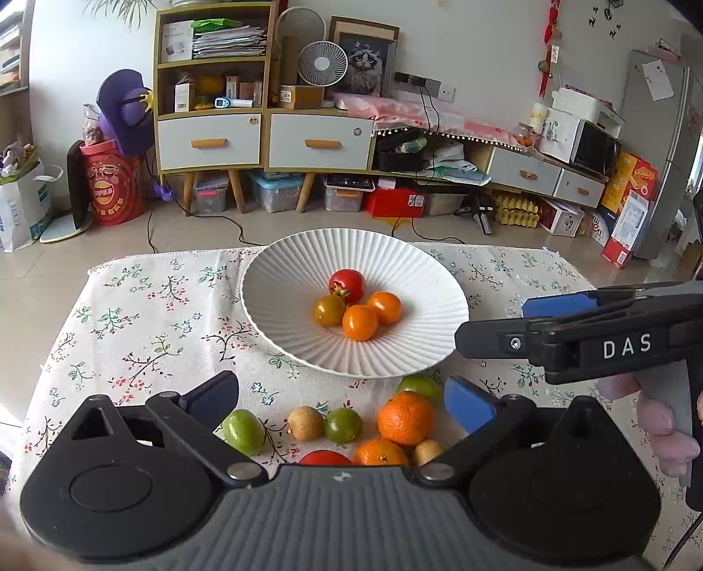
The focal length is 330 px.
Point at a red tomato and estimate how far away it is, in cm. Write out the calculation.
Location: (349, 284)
Edges: (333, 274), (363, 295)
Apparent size = √((363 − 333)² + (295 − 274)²) = 37 px
Actual size ≈ 3.5 cm
Depth = focal length × actual size / apparent size = 330 × 3.5 / 37 = 31.2 cm
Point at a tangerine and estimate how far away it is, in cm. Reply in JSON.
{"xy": [405, 418], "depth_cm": 20.3}
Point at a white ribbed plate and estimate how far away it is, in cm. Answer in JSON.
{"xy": [281, 264], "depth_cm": 32.3}
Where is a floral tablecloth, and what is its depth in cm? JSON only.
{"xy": [145, 316], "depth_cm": 28.6}
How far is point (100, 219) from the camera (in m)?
1.002
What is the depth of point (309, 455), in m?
0.183
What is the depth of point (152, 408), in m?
0.081
